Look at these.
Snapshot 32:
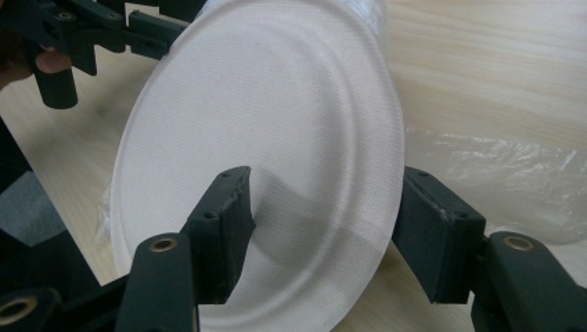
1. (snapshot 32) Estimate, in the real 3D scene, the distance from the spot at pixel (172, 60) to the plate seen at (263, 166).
approx. 10.8 cm
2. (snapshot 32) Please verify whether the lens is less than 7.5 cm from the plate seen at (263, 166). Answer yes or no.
no
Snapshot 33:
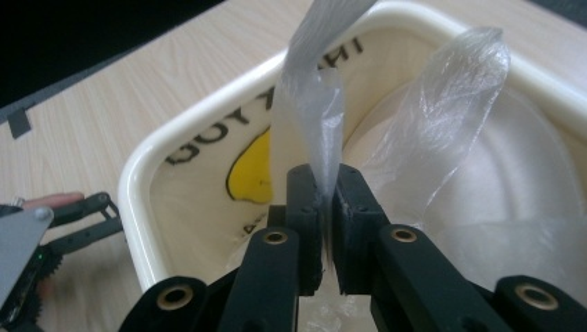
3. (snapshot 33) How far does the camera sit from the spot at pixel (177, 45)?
approx. 38.3 cm
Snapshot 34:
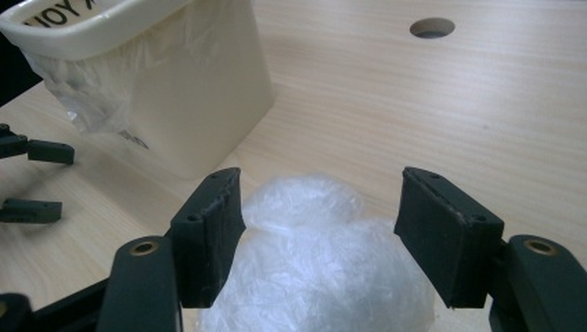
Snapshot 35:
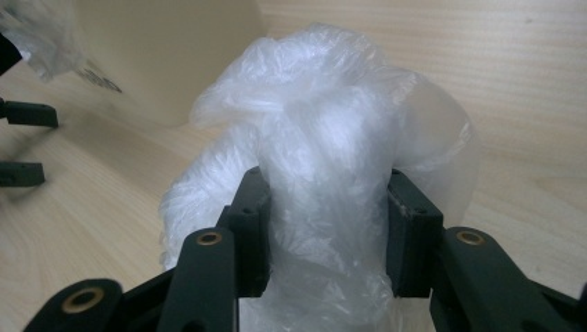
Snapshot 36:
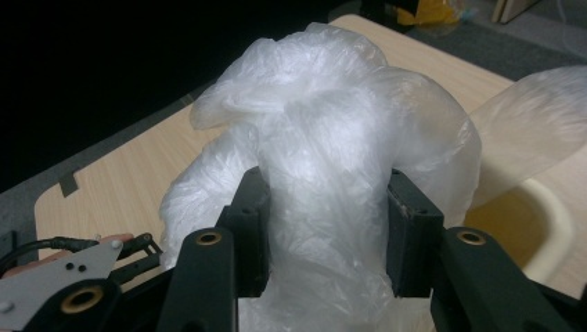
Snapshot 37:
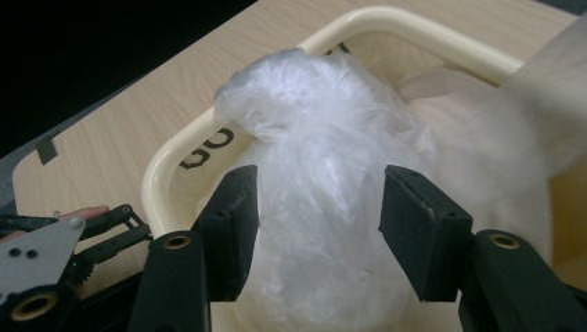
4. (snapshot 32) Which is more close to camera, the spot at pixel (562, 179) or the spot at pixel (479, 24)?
the spot at pixel (562, 179)
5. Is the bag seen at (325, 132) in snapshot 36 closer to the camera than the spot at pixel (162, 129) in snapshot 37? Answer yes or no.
yes
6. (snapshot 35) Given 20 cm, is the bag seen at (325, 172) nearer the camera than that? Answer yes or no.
yes
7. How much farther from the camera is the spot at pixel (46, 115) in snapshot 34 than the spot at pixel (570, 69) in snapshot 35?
26.3 cm
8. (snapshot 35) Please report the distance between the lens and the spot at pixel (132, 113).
approx. 27.8 cm
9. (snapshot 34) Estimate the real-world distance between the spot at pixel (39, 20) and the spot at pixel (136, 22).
approx. 15.0 cm
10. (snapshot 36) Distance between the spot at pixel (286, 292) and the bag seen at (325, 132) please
approx. 5.0 cm
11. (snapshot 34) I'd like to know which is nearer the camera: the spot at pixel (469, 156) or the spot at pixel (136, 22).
the spot at pixel (136, 22)
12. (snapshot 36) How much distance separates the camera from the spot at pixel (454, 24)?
approx. 147.1 cm
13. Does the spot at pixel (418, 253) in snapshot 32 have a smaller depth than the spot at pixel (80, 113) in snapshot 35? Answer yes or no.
yes
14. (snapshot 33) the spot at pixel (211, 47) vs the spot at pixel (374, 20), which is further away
the spot at pixel (211, 47)
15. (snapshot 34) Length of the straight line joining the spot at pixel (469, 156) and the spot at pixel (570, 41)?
approx. 18.5 cm
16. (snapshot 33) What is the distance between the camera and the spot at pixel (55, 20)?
approx. 85.1 cm
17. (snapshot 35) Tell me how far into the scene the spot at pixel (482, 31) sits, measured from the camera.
approx. 20.4 cm
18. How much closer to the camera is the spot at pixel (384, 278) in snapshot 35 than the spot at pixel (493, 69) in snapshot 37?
4.0 cm
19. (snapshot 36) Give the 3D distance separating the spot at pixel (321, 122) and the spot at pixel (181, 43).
approx. 117.5 cm
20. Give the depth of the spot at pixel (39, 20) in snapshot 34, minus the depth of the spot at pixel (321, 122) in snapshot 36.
16.3 cm
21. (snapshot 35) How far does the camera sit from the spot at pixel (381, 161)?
approx. 9.1 cm
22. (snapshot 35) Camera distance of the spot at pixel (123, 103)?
approx. 25.9 cm
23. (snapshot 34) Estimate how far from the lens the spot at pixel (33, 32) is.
approx. 18.7 cm
